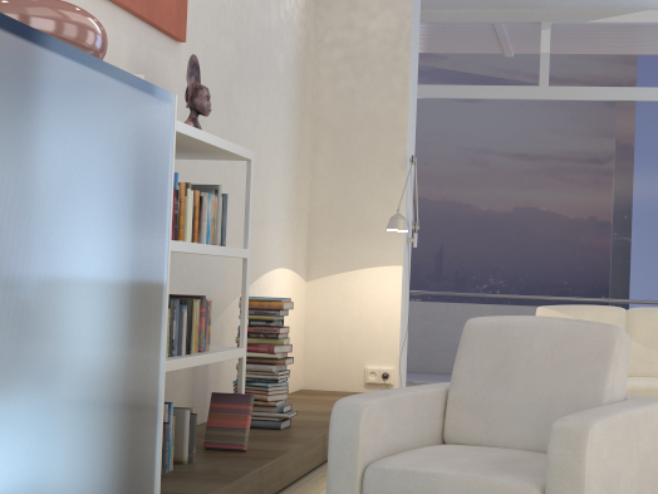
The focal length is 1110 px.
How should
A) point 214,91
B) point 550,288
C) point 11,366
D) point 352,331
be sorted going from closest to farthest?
point 11,366
point 214,91
point 352,331
point 550,288

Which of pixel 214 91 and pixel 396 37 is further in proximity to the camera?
pixel 396 37

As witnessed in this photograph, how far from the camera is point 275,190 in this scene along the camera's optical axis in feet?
24.1

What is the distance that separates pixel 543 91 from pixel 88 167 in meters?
7.80

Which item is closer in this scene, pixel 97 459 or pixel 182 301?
pixel 97 459

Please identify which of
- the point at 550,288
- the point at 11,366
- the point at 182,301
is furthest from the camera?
the point at 550,288

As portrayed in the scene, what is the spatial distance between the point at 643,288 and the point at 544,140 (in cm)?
667

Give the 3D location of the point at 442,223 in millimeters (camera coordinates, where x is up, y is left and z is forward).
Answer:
(338, -1607, 15664)

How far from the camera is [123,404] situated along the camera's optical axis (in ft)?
11.2

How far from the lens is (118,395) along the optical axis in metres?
3.38

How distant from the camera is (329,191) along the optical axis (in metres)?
8.15

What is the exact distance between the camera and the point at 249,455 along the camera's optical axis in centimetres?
504

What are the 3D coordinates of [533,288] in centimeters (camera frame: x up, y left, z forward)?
(-62, -303, 1637)

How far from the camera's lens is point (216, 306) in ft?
20.6

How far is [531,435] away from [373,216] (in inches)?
169

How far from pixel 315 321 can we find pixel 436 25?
4.04m

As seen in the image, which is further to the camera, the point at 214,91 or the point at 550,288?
the point at 550,288

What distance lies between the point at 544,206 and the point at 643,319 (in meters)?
8.92

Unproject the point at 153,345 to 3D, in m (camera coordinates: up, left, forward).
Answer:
(-0.31, 0.56, 3.63)

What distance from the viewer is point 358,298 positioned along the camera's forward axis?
807 cm

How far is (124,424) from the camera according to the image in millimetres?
3433

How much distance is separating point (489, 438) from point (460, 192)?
12.0 meters

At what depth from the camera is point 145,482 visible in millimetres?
3599
